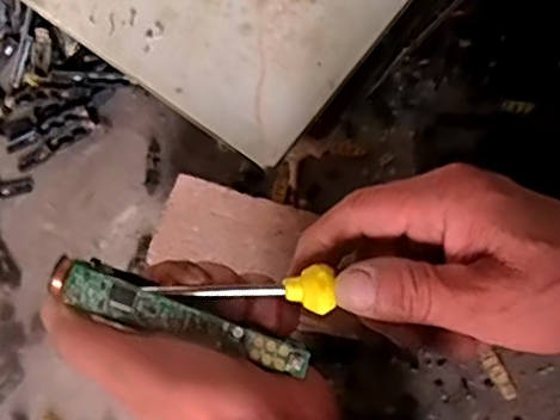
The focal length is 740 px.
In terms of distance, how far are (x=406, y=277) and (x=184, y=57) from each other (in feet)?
0.61

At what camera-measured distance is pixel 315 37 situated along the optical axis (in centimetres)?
39.1

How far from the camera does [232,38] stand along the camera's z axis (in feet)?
1.28

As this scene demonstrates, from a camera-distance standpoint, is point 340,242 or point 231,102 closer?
point 340,242

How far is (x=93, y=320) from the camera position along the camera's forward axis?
288 millimetres

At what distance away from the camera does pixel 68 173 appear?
843 millimetres

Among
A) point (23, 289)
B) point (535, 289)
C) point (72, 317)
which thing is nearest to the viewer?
point (535, 289)

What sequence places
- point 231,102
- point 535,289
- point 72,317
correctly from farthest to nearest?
point 231,102, point 72,317, point 535,289

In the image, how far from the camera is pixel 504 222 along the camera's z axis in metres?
0.27

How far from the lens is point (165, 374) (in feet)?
0.87

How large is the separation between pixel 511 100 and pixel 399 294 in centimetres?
59.8

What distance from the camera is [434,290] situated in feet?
0.88

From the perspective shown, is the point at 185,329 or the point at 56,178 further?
the point at 56,178

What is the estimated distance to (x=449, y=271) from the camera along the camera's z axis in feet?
0.90

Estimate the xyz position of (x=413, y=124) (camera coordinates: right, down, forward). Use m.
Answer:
(0.150, -0.096, 0.831)

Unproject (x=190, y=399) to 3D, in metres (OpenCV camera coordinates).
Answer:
(-0.032, 0.067, 0.261)

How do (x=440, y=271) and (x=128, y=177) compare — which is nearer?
(x=440, y=271)

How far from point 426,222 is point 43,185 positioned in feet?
2.13

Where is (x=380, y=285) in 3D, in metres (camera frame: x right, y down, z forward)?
(0.038, 0.028, 0.277)

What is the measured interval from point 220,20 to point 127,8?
0.05 m

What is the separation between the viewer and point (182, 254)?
715mm

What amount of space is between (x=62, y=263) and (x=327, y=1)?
20.2 centimetres
